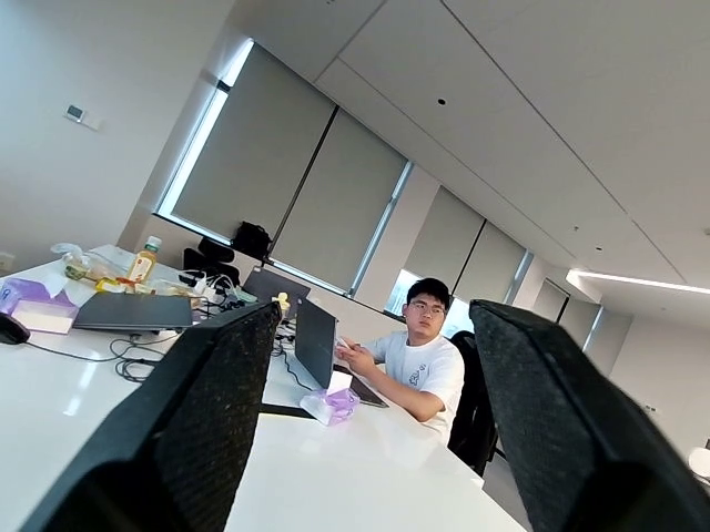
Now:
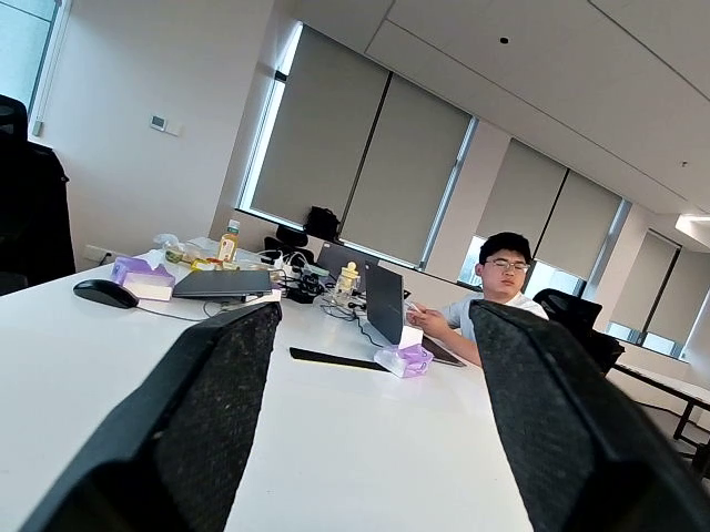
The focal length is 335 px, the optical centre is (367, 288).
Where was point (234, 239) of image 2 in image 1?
[151, 258]
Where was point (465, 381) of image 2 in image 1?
[387, 425]
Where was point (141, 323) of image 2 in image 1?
[30, 362]
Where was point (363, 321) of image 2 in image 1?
[290, 357]
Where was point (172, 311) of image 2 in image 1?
[70, 348]
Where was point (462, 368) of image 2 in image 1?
[385, 409]
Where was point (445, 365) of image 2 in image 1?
[369, 406]
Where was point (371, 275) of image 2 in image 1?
[302, 311]
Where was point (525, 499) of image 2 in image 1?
on the gripper
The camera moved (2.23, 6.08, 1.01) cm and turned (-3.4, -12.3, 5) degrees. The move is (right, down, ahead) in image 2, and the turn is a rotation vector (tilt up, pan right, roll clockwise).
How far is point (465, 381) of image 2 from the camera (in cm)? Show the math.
Same point in image 1: (387, 425)
Lens distortion: small
With the camera's turn undone = (387, 425) rotated by (3.4, 12.3, -5) degrees = (471, 402)
Parallax in y = 402 − 381 = 21 px
Pixels from centre = 402 − 288 = 114 px
Depth = (focal length × move down − pixels from centre × move ahead) / parallax = (335 × 6.08 − 114 × 1.01) / 21 = (2036.8 − 115.14) / 21 = 1921.66 / 21 = 91.5 cm
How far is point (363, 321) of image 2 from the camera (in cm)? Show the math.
Same point in image 1: (290, 357)
Lens distortion: small
With the camera's turn undone = (290, 357) rotated by (3.4, 12.3, -5) degrees = (369, 338)
Parallax in y = 338 − 321 = 17 px
Pixels from centre = 338 − 288 = 50 px
Depth = (focal length × move down − pixels from centre × move ahead) / parallax = (335 × 6.08 − 50 × 1.01) / 17 = (2036.8 − 50.5) / 17 = 1986.3 / 17 = 116.8 cm
